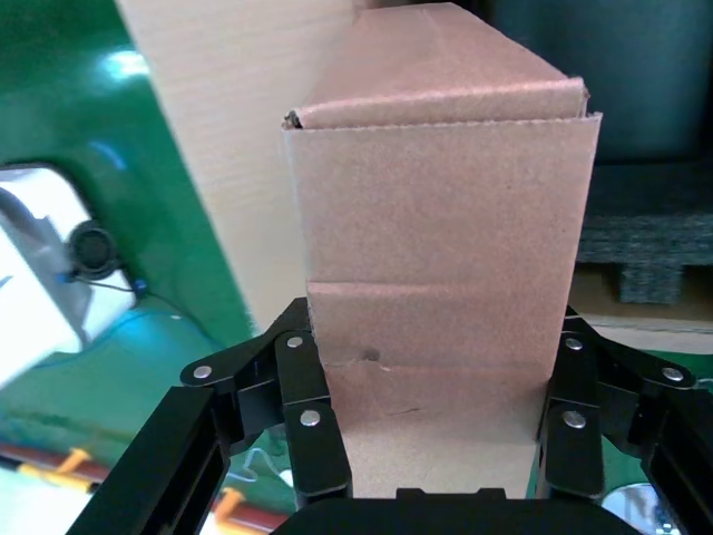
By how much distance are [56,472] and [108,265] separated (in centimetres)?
184.7

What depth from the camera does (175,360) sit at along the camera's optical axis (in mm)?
1953

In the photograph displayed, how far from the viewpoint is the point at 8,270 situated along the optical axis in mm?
1443

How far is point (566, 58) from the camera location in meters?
0.35

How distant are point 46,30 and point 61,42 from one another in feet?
0.13

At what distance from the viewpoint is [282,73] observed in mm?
304

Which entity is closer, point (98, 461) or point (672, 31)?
point (672, 31)

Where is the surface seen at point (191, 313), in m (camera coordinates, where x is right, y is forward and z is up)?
(-0.562, 1.714, -0.159)

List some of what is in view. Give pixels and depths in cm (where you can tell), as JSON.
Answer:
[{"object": "black foam block", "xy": [687, 217], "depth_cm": 31.2}, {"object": "box", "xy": [442, 256]}]

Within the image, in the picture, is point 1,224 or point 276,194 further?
point 1,224

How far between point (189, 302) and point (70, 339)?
13.92 inches

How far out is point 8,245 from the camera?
137.7 centimetres

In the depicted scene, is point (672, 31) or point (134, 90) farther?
point (134, 90)

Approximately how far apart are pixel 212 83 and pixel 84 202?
1.43 metres

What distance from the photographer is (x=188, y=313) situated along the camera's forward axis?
1.72 m

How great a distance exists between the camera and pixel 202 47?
0.954 feet

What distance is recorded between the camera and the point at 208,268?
5.054 ft

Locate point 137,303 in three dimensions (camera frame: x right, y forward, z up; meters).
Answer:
(-0.766, 1.774, -0.128)
